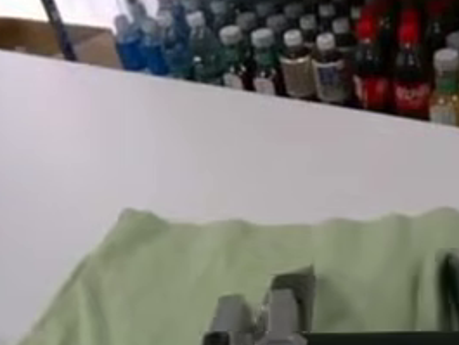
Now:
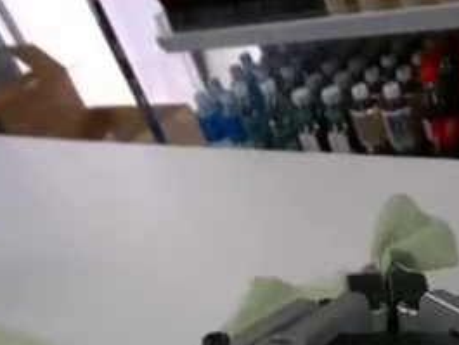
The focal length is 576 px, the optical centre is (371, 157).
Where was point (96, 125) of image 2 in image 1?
[5, 38]
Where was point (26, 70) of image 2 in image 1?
out of view
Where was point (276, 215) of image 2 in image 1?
[170, 157]
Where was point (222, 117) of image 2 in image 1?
[142, 45]
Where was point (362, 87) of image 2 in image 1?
[296, 34]
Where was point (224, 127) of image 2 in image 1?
[143, 56]
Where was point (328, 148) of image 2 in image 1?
[254, 91]
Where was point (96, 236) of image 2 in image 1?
out of view
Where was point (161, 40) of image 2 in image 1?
out of view
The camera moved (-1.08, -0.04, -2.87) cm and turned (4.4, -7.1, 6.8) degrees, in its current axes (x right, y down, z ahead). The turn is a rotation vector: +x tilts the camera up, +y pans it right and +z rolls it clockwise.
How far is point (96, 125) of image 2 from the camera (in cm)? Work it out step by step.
Match in image 1: (5, 38)
Lens distortion: small
With the camera's turn undone = (5, 38) rotated by (-4.4, 7.1, -6.8) degrees = (93, 126)
Parallax in x = 93 - 96 = -3 px, too small to triangulate
Depth: about 264.5 cm
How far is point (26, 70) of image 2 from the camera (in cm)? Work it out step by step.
Match in image 1: out of view, so can't triangulate
Depth: about 284.7 cm
